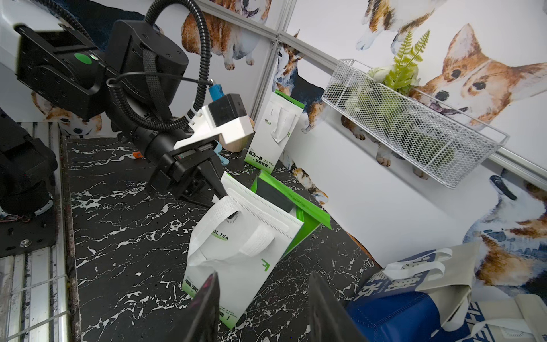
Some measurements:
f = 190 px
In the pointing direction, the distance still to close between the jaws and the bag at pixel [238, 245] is 0.125 metres.
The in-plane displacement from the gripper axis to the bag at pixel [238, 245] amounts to 0.038 metres to the left and 0.106 metres down.
